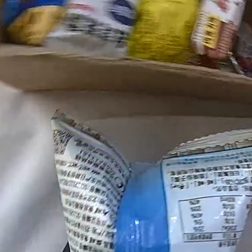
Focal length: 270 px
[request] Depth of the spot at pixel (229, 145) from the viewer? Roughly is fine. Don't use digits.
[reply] Ten centimetres
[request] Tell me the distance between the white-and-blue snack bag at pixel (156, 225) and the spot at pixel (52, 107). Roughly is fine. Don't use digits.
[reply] Nine centimetres
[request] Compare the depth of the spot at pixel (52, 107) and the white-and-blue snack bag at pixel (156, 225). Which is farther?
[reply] The spot at pixel (52, 107)
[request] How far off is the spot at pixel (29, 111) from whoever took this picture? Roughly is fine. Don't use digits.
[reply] Fifteen centimetres
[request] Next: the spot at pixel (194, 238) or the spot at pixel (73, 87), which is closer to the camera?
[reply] The spot at pixel (194, 238)
